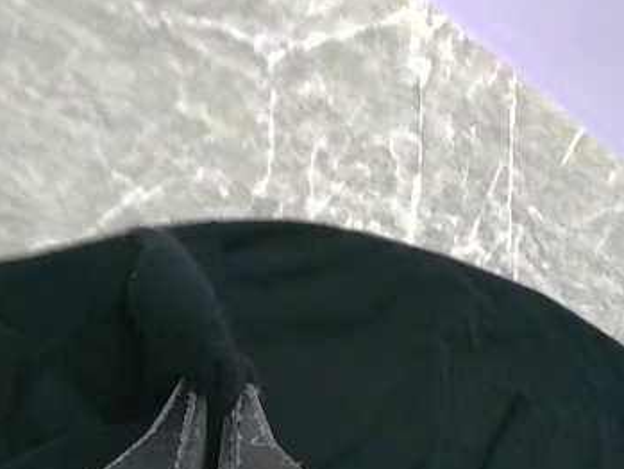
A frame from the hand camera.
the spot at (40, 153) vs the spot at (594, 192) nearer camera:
the spot at (40, 153)
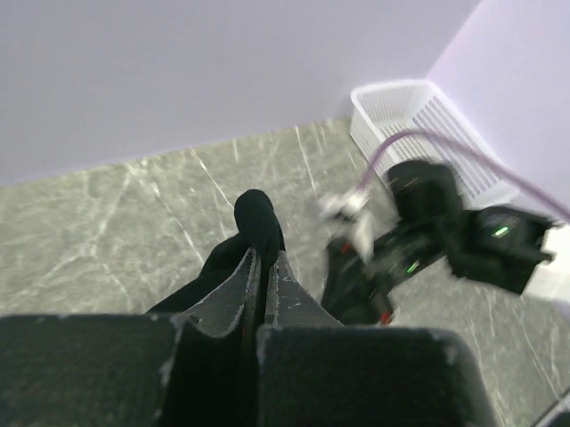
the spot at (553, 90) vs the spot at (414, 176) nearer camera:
the spot at (414, 176)
